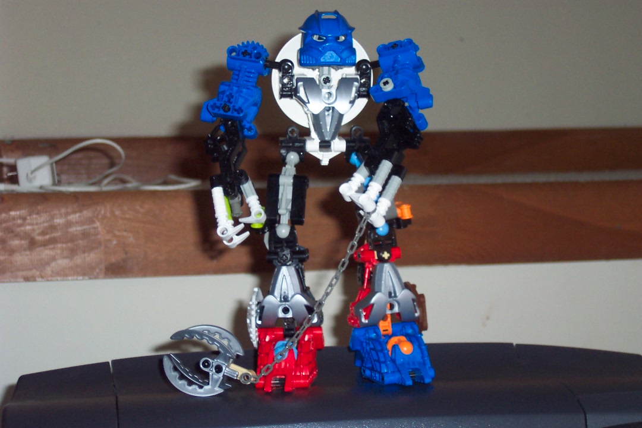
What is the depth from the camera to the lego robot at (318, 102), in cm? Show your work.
Edge pixels: (308, 16), (308, 387)
Real span parallel to the image plane ≈ 22.8 cm
Span in pixels = 387 − 16 = 371 px
Focal length ≈ 1350 px
Depth = focal length × real span / span in pixels = 1350 × 22.8 / 371 = 83.0 cm
